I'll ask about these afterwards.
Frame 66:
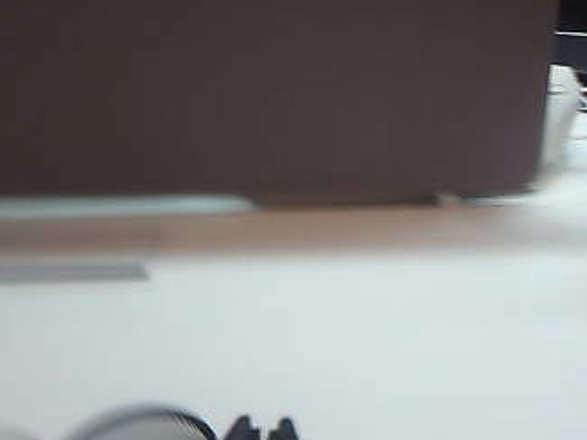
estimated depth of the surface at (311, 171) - 917 mm
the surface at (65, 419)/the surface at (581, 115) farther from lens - the surface at (581, 115)
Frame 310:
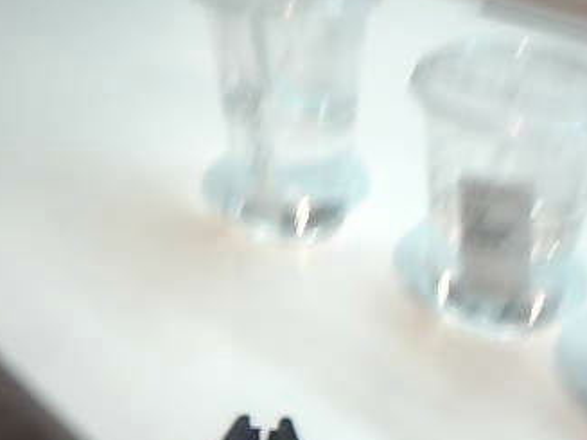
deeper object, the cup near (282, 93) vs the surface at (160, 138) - the surface at (160, 138)
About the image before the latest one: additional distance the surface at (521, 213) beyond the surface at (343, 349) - 206 mm
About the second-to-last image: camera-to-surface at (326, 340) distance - 709 mm
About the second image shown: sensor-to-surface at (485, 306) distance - 380 mm
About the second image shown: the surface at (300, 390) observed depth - 364 mm
